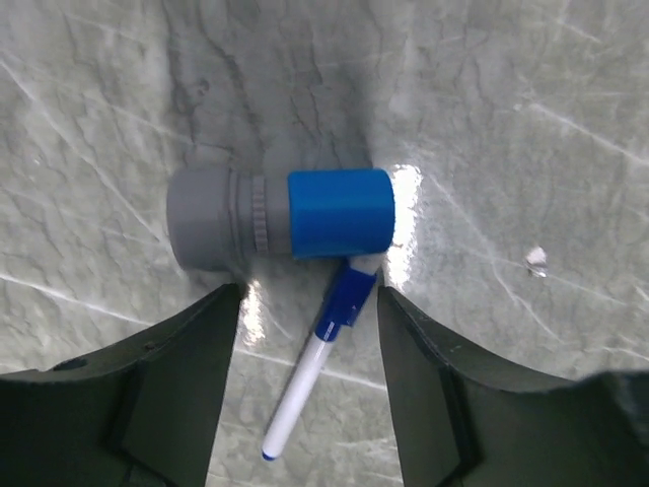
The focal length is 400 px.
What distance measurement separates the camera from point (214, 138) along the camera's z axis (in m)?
0.130

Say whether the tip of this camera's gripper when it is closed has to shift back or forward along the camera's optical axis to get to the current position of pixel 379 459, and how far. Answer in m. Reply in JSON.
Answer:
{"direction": "forward", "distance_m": 0.043}

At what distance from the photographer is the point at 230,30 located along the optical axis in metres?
0.118

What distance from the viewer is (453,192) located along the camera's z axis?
141 mm

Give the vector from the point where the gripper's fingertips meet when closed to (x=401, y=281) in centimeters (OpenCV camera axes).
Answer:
(3.6, -0.4, 0.5)

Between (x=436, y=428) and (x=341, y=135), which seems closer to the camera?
(x=436, y=428)

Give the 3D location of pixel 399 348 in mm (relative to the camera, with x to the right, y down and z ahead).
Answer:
(21, 28, 108)

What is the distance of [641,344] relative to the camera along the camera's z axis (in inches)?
6.81

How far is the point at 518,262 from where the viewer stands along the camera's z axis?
15.4cm

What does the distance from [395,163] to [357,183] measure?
0.086 ft

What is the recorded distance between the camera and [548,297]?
0.528 feet

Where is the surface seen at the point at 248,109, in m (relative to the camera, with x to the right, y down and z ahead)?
(-0.024, -0.044, 0.127)

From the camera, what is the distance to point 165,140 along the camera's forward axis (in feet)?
0.425

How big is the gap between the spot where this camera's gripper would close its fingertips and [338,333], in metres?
0.019

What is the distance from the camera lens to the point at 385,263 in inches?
5.95

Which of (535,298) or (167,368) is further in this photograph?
(535,298)

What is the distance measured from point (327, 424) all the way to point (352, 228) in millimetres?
109

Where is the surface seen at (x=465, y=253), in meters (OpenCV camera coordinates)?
(0.054, 0.003, 0.151)

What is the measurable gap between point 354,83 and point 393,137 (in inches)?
0.86

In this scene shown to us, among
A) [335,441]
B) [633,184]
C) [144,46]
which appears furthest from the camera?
[335,441]

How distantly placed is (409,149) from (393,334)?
6.2 centimetres

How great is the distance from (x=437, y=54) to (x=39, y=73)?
123 millimetres

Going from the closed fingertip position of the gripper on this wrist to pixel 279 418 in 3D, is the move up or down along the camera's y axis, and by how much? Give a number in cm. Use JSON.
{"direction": "down", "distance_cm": 5.7}

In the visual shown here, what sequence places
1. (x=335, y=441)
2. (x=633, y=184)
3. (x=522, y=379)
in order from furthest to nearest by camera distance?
(x=335, y=441) > (x=633, y=184) > (x=522, y=379)

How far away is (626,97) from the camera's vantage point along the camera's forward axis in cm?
13.2

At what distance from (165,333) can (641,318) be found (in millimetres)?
188
